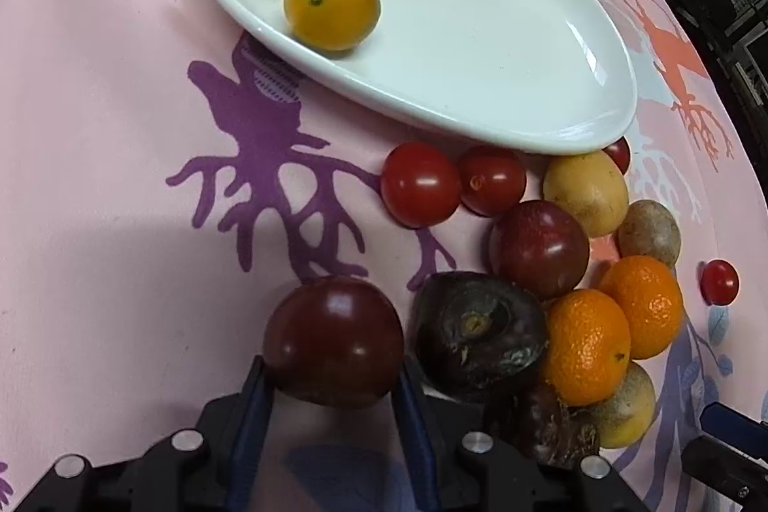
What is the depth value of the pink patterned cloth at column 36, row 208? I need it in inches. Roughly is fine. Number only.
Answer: 5
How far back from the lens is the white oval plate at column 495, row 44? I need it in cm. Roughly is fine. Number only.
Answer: 18
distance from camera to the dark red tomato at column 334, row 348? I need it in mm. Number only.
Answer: 101
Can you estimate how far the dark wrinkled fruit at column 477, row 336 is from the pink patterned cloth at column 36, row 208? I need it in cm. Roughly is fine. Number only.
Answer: 16
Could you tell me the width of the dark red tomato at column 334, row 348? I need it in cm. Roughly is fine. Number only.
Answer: 4
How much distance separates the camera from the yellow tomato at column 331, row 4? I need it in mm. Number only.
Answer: 123
